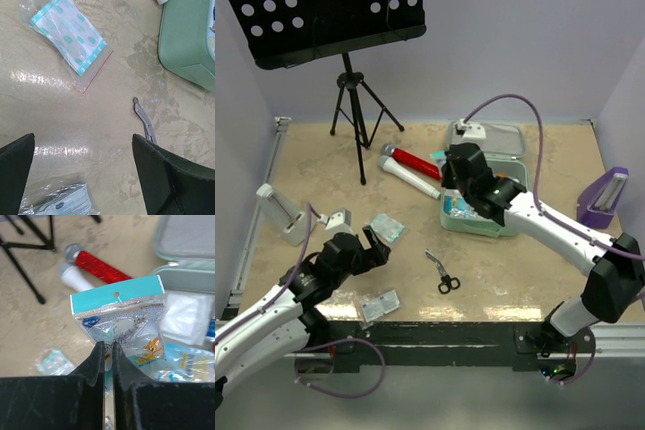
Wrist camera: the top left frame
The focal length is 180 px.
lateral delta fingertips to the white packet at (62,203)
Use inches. Lining my fingers up with the white packet at (62,203) takes a sideways move of 1.2 inches to the left.
